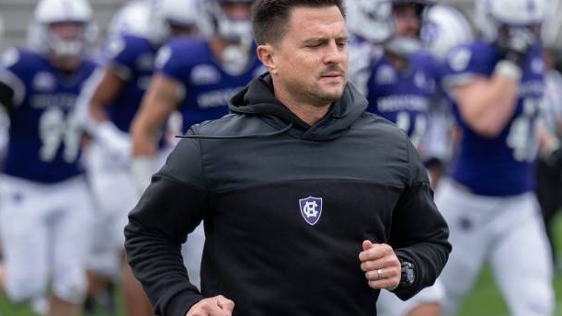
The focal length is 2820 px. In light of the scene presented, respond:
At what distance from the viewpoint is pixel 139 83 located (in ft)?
53.3

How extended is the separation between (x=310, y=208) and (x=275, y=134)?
9.5 inches

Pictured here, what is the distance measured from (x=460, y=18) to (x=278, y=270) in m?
12.0

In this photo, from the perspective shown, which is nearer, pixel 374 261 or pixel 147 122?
pixel 374 261

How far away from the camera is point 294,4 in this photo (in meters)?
7.30

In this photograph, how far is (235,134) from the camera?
7328 millimetres

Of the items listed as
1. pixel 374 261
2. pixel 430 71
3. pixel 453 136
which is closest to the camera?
pixel 374 261

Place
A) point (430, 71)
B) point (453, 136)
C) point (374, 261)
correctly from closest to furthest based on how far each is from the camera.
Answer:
1. point (374, 261)
2. point (430, 71)
3. point (453, 136)

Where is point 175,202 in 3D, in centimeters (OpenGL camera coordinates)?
(-27, -11, -726)

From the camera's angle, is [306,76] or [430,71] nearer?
[306,76]

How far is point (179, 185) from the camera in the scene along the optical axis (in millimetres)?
7225

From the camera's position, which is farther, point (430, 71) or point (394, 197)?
point (430, 71)

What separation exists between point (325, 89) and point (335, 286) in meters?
0.51

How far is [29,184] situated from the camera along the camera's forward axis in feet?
50.3

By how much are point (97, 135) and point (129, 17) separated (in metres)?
3.05

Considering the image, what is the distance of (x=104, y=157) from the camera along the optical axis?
1753cm

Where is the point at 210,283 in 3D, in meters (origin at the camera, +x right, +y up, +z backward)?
(-0.19, -0.33, -7.41)

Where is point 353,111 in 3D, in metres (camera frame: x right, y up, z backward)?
(0.19, 0.12, -7.45)

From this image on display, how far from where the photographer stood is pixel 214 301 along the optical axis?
697 centimetres

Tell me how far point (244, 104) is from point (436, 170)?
8.39 metres

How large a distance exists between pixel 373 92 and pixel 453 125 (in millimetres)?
2598

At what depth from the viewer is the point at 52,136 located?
15456mm

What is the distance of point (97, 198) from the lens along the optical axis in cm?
1762
